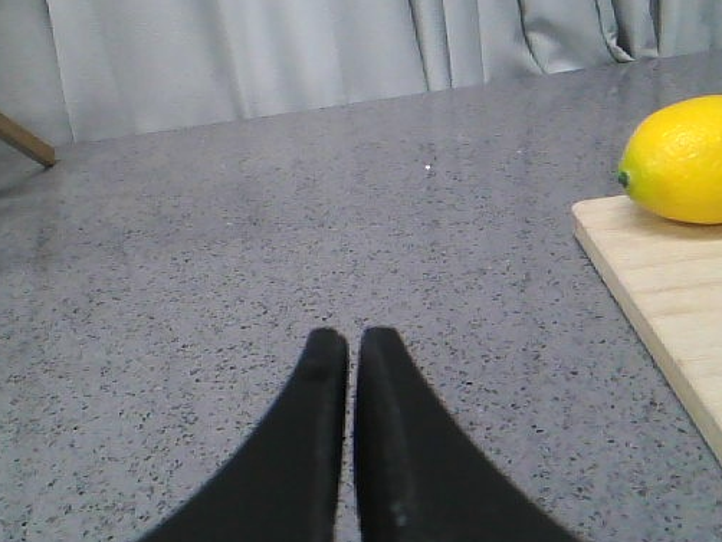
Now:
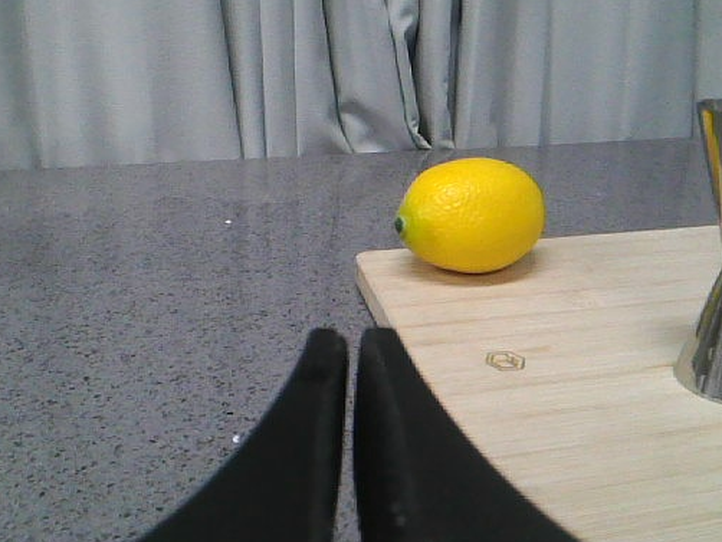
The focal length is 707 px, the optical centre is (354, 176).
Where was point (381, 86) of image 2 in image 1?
[573, 0]
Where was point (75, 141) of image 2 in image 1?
[270, 90]
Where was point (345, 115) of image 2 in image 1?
[533, 34]
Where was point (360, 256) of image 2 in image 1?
[576, 207]
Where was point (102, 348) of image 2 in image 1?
[337, 311]
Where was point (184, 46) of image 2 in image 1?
out of view
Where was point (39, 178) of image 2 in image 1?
[244, 131]
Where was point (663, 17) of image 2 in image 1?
out of view
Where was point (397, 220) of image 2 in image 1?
[622, 174]
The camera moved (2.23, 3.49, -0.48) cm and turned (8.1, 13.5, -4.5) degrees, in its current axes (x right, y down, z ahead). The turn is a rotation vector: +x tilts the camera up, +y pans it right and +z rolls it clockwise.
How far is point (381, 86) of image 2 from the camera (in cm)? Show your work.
Same point in image 1: (573, 0)
Lens distortion: small
With the camera's turn undone = (573, 0) rotated by (-8.1, -13.5, 4.5) degrees = (405, 119)
Disparity in y = 119 - 86 = 33 px
Pixels from centre = 119 - 176 = -57 px
Depth = (focal length × move down - pixels from centre × move ahead) / disparity = (707 × 3.49 - (-57) × (-0.48)) / 33 = (2467.43 - 27.36) / 33 = 2440.07 / 33 = 73.9 cm
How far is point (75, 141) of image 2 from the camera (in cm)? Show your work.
Same point in image 1: (270, 90)
Lens distortion: small
With the camera's turn undone = (270, 90) rotated by (-8.1, -13.5, 4.5) degrees = (98, 175)
Disparity in y = 175 - 141 = 34 px
Pixels from centre = 175 - 176 = -1 px
Depth = (focal length × move down - pixels from centre × move ahead) / disparity = (707 × 3.49 - (-1) × (-0.48)) / 34 = (2467.43 - 0.48) / 34 = 2466.95 / 34 = 72.6 cm
